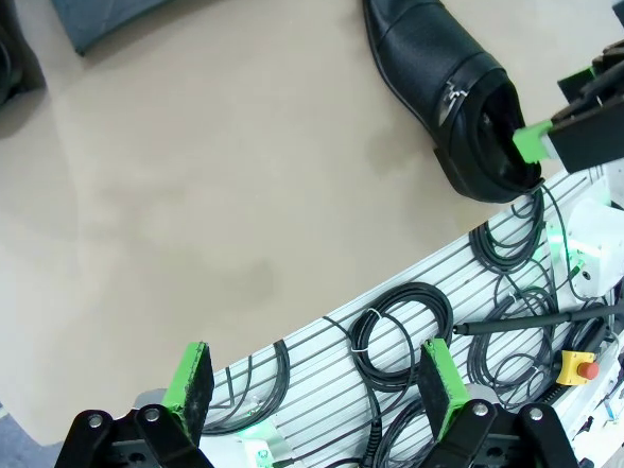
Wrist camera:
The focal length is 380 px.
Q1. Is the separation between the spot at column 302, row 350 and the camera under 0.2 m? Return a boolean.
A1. False

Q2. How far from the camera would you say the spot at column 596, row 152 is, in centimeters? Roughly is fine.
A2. 16 cm.

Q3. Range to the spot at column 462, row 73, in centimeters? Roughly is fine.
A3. The spot at column 462, row 73 sits about 30 cm away.

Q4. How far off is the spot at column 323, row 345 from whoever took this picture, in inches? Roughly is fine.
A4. I'd say 22 in.

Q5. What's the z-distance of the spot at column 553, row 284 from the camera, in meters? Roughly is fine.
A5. That's 0.66 m.

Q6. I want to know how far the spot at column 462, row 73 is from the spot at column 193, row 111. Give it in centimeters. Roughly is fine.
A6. 24 cm or so.

